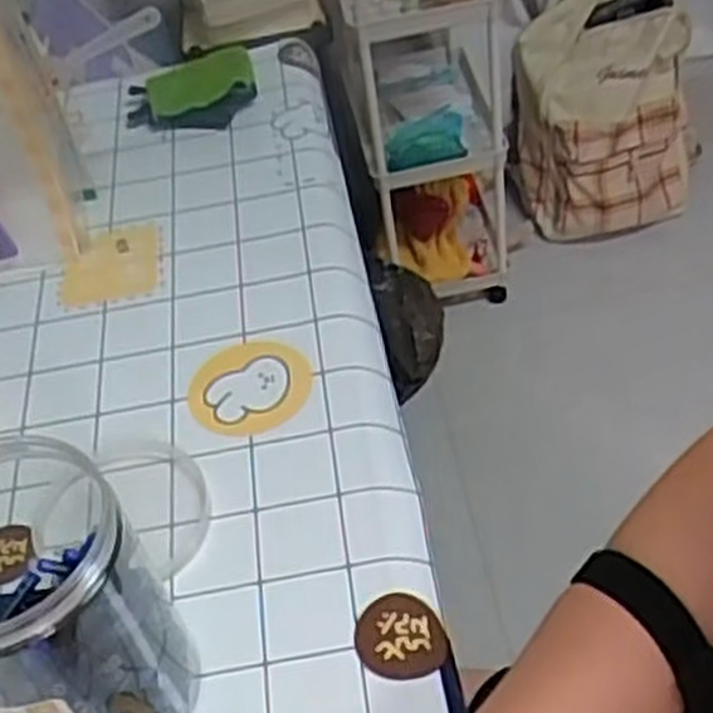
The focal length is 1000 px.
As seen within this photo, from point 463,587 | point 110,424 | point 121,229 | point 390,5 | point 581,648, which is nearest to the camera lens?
point 581,648

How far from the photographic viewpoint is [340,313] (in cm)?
70.5

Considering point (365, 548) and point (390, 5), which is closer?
point (365, 548)

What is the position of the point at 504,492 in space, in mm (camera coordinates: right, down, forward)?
(277, 254, 1854)

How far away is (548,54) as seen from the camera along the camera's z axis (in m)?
1.807

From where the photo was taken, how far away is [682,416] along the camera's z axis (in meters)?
1.985

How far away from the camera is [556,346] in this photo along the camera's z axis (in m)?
1.874

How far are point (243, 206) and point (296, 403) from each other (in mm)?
222

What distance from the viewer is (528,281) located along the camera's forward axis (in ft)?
6.042

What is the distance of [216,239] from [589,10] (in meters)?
1.282

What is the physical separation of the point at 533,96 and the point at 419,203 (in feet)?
1.054

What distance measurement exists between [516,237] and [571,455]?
1.400ft

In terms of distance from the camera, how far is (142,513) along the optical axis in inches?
23.14

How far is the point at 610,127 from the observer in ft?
5.904

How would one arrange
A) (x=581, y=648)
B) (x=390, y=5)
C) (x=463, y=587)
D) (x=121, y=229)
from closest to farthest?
(x=581, y=648), (x=121, y=229), (x=390, y=5), (x=463, y=587)

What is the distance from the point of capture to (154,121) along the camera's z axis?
0.892 meters

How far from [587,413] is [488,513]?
0.278 meters

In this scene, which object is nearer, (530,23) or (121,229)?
(121,229)

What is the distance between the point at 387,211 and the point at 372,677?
124.0 cm

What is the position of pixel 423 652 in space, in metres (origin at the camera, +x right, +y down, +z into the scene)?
(0.034, 0.153, 0.509)

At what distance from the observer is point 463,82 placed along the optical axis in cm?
178.7

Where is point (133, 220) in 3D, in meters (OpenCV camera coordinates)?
(-0.177, -0.107, 0.808)

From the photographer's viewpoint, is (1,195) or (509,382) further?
(509,382)
